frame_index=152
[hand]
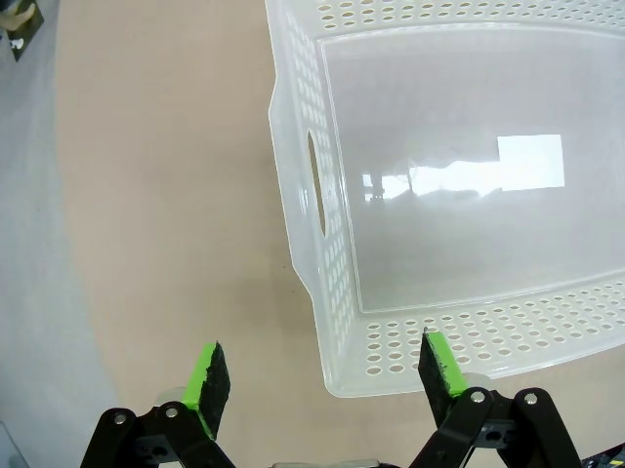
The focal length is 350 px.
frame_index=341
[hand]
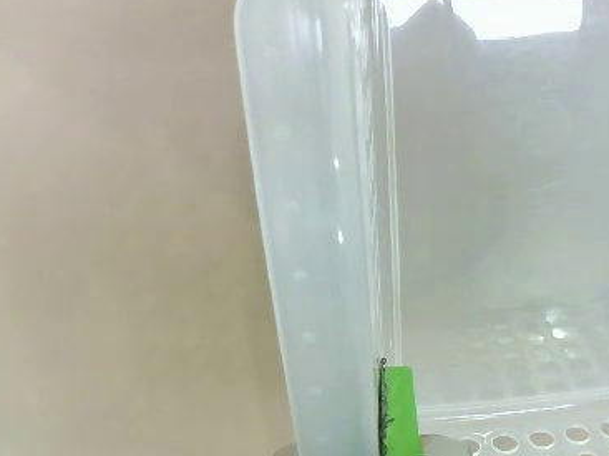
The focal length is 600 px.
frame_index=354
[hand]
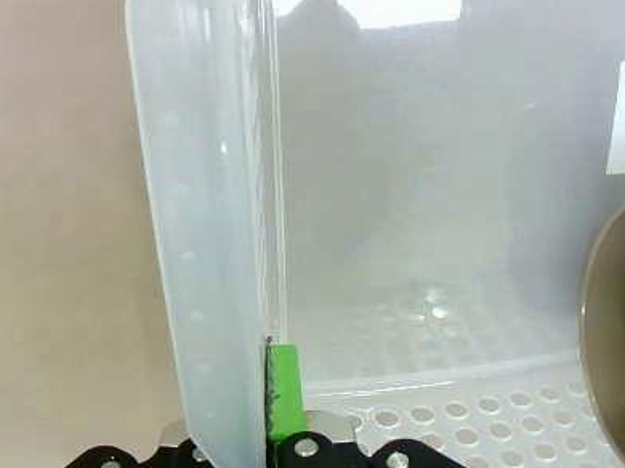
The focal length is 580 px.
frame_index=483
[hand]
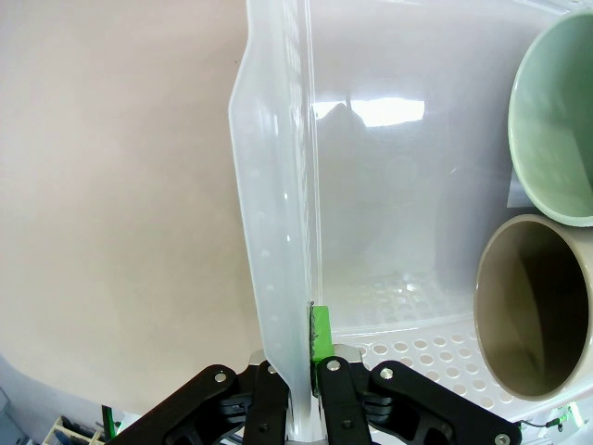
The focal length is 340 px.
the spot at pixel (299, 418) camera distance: 8.8 centimeters.
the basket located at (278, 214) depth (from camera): 7.7 centimeters.
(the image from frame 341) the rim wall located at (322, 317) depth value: 8.2 centimeters.
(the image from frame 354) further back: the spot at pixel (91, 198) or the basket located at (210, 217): The spot at pixel (91, 198).
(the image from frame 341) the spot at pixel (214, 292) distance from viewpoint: 20.9 centimeters.
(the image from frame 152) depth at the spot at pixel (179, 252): 25.4 centimeters.
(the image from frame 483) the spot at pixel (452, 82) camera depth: 14.8 centimeters.
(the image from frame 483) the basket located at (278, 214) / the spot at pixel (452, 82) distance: 13.1 centimeters.
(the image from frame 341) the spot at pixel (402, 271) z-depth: 19.5 centimeters.
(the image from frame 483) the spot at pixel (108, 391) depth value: 29.0 centimeters.
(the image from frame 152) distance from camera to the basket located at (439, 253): 22.2 centimeters.
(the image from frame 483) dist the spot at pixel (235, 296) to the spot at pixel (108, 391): 22.1 centimeters.
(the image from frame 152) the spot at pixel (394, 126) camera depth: 21.1 centimeters.
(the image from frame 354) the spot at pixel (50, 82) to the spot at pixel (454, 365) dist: 18.2 centimeters.
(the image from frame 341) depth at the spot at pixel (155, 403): 23.8 centimeters.
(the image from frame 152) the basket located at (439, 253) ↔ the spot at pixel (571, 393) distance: 18.5 centimeters.
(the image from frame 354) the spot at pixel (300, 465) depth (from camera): 9.5 centimeters.
